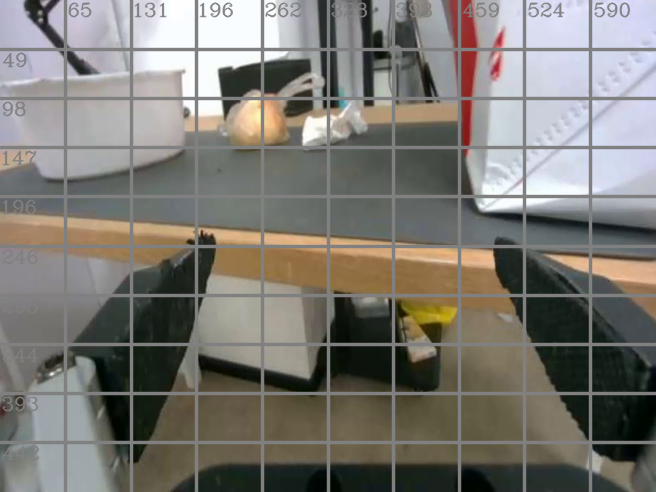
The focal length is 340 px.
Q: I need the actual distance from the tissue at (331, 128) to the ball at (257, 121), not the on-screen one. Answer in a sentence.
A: Measured point to point, the tissue at (331, 128) and the ball at (257, 121) are 10.9 cm apart.
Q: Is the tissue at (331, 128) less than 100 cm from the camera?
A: Yes.
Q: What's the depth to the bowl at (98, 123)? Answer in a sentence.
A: Looking through the camera, the bowl at (98, 123) is about 41.1 cm away.
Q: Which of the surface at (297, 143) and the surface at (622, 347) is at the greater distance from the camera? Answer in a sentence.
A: Between the surface at (622, 347) and the surface at (297, 143), the one that lies farther from the camera is the surface at (297, 143).
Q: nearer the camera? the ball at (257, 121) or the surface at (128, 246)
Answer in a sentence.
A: Of the ball at (257, 121) and the surface at (128, 246), the one in front from the camera's view is the surface at (128, 246).
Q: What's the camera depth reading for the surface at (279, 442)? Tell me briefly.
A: The surface at (279, 442) sits 104.9 cm from the camera.
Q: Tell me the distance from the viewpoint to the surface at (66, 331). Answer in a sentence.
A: The surface at (66, 331) lies at roughly 122.2 cm from the camera.
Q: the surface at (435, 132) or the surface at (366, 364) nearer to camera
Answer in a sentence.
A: For the surface at (435, 132) versus the surface at (366, 364), closer to the camera is the surface at (435, 132).
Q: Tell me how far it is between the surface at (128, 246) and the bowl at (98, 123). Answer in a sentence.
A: Measured in 3D, the distance from the surface at (128, 246) to the bowl at (98, 123) is 19.3 cm.
